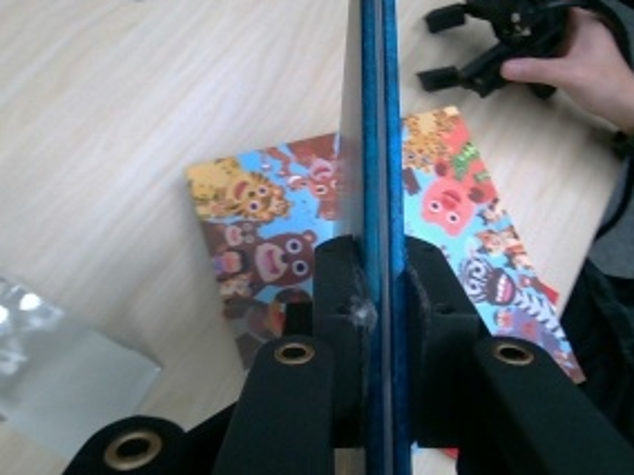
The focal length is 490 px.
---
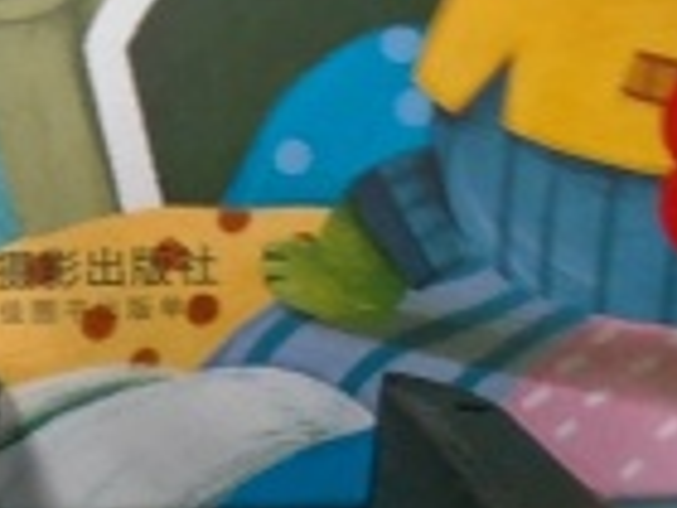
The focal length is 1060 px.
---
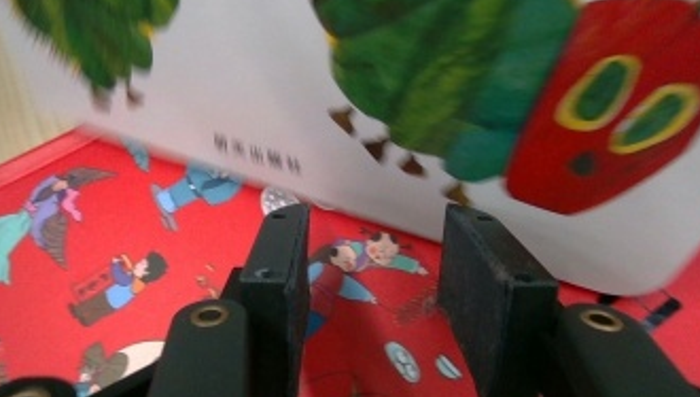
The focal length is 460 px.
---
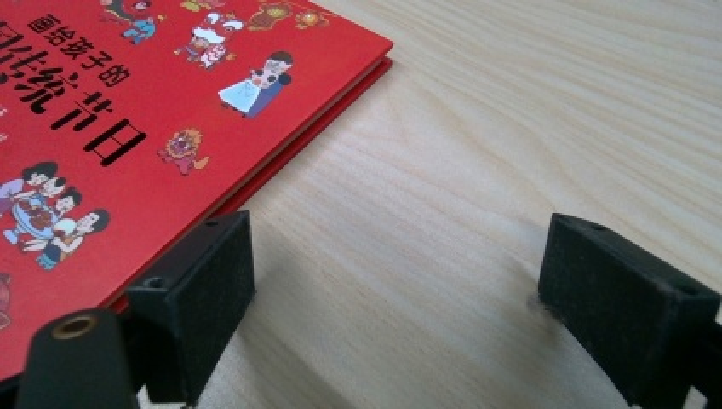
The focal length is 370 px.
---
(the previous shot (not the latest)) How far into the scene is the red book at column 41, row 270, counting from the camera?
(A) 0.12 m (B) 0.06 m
A
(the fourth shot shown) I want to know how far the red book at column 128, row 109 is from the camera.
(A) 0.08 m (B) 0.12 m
B
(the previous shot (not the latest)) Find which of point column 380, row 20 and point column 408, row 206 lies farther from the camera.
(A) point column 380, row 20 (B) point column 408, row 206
B
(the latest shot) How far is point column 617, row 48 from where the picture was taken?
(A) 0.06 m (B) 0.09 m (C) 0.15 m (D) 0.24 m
C
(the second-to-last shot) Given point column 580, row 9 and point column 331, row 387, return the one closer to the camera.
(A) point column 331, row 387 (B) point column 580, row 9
B
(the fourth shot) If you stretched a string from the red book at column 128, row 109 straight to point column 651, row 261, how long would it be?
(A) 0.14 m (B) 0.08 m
A
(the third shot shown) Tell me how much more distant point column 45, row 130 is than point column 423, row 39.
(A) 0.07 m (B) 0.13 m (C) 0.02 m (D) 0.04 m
A
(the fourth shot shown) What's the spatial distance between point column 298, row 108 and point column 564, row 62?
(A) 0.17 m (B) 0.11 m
B
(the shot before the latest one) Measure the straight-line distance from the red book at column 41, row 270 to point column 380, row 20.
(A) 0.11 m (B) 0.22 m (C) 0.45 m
A
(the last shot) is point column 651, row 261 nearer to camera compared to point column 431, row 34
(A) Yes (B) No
A
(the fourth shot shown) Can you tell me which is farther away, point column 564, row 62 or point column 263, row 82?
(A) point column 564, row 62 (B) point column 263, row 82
A
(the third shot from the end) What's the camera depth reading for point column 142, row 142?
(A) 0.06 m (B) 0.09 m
B
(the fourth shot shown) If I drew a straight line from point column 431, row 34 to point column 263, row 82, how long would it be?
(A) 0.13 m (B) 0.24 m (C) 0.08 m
C
